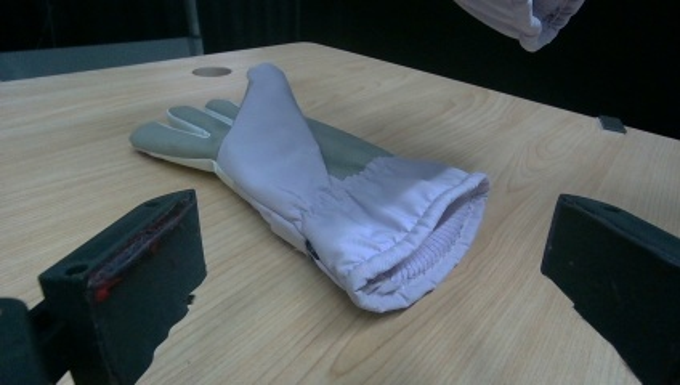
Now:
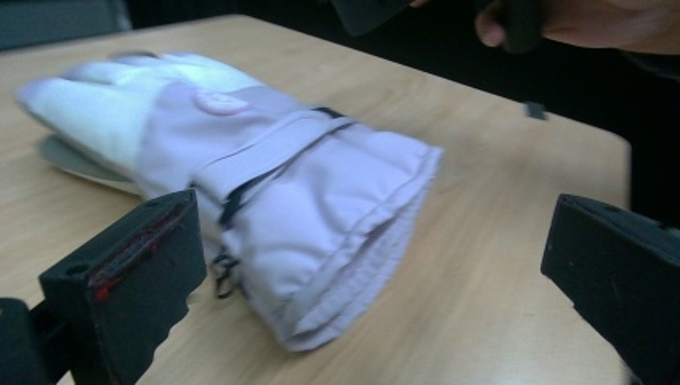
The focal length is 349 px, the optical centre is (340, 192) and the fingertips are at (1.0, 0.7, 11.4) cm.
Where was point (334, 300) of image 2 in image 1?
[402, 275]
